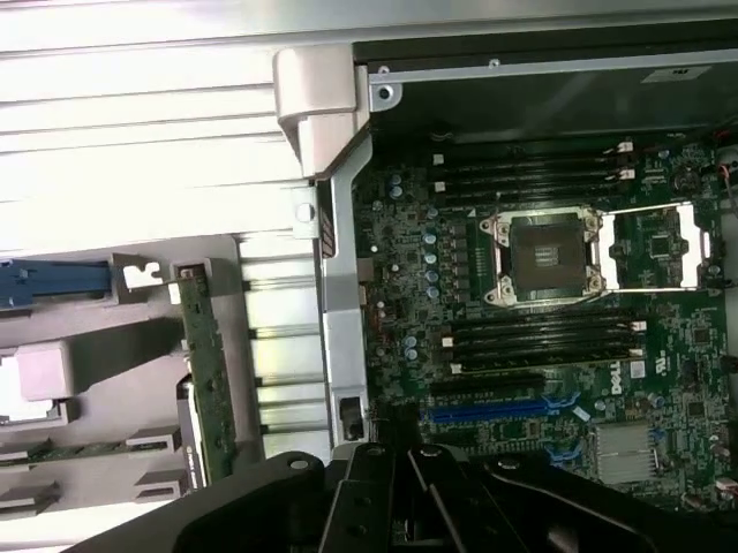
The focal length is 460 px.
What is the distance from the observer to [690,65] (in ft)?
0.676

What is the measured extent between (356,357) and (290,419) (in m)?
0.196

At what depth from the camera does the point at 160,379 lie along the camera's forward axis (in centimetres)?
36.5

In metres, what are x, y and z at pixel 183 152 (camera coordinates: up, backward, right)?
(0.105, -0.365, -0.149)

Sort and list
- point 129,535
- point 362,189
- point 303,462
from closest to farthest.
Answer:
1. point 129,535
2. point 303,462
3. point 362,189

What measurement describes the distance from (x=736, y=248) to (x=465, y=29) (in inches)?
10.99

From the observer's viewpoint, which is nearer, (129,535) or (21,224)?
(129,535)

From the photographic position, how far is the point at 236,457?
339mm

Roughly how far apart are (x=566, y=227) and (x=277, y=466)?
0.319m

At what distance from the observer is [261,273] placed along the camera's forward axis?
370mm

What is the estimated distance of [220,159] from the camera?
1.199 feet

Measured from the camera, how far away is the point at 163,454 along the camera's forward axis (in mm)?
342

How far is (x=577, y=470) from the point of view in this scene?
0.359m

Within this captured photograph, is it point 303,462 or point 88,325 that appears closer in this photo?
point 303,462

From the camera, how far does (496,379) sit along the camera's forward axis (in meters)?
0.354

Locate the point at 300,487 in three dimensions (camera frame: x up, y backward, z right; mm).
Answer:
(-43, -95, -14)

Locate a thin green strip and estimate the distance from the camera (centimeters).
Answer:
(208, 368), 31.2 centimeters

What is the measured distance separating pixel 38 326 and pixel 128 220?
111mm
